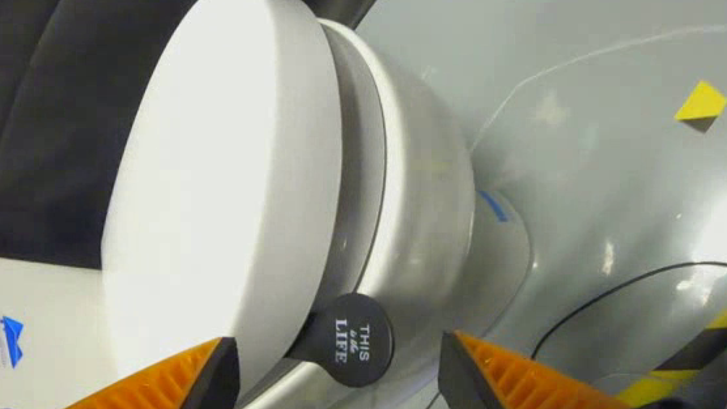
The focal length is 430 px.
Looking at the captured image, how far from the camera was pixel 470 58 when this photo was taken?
61.8cm

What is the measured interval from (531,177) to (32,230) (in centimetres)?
97.5

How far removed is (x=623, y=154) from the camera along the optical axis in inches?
17.11

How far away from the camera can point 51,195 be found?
2.403 ft

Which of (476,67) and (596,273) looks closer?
(596,273)

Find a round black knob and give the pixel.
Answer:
(356, 339)

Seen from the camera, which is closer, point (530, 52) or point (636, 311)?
point (636, 311)

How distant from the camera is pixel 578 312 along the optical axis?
1.442 ft

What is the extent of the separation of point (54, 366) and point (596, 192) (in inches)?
25.70

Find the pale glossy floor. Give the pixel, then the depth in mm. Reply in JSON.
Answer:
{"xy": [641, 81], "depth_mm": 422}

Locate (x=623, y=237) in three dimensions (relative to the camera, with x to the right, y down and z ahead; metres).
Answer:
(0.294, 0.047, 0.423)

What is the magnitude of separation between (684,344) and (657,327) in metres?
0.044

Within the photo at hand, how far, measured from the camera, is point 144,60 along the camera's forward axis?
699 millimetres

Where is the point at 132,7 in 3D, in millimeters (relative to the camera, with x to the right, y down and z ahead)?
(-417, -407, 620)

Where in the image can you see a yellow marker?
[701,103]

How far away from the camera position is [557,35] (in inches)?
20.24

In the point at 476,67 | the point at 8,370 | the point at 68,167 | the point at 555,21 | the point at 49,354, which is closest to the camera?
the point at 8,370

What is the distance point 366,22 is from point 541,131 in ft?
1.592

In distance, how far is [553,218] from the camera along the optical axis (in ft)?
1.602

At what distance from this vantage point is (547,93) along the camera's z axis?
20.27 inches
